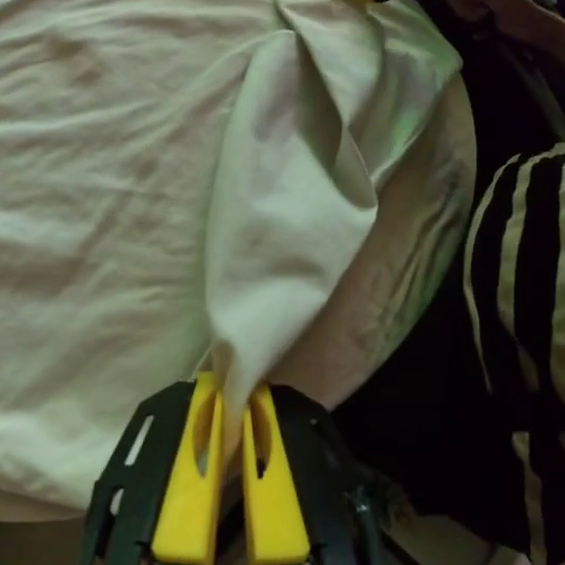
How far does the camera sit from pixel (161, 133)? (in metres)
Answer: 0.167 metres
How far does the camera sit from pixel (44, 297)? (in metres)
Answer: 0.134 metres
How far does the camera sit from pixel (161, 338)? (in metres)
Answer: 0.160 metres
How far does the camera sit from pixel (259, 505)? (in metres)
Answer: 0.058 metres
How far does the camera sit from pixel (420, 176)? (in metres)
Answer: 0.255 metres
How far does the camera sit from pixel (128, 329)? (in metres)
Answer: 0.153 metres
